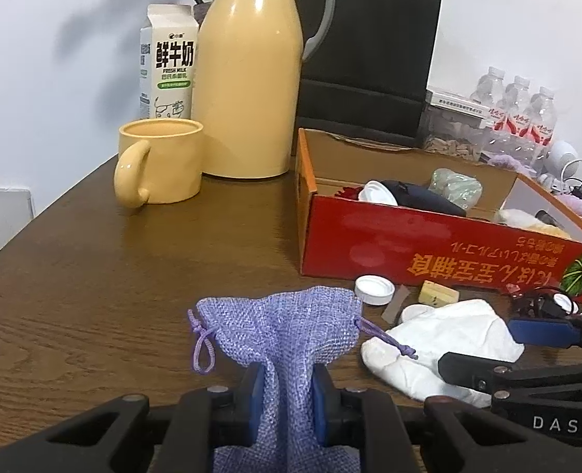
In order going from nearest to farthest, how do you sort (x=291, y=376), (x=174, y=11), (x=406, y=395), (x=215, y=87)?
(x=291, y=376) < (x=406, y=395) < (x=215, y=87) < (x=174, y=11)

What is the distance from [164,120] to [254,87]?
114 millimetres

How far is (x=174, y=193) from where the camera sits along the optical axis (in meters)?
0.40

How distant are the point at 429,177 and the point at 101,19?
0.66 m

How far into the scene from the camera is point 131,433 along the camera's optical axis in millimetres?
73

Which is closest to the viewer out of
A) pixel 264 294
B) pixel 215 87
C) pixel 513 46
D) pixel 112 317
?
pixel 112 317

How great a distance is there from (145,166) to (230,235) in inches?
4.59

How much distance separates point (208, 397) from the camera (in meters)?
0.09

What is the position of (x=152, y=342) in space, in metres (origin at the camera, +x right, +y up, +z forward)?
(-0.086, -0.065, 0.224)

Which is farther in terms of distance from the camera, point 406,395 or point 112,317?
point 112,317

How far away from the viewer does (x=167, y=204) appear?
40.0 centimetres

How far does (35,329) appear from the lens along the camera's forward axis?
214 mm

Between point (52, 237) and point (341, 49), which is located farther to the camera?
point (341, 49)

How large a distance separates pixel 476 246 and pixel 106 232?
0.33m

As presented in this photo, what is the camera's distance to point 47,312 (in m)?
0.23

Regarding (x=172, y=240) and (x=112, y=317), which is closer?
(x=112, y=317)

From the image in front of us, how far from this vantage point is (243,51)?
1.354 ft

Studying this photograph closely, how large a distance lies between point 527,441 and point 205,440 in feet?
0.23

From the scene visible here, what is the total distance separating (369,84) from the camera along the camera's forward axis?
1.864 ft

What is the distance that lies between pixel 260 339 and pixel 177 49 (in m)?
0.48

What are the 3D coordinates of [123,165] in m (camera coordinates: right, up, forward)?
(-0.153, 0.068, 0.330)

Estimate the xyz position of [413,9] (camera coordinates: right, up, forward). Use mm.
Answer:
(186, 354, 503)

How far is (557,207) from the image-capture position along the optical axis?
15.69 inches
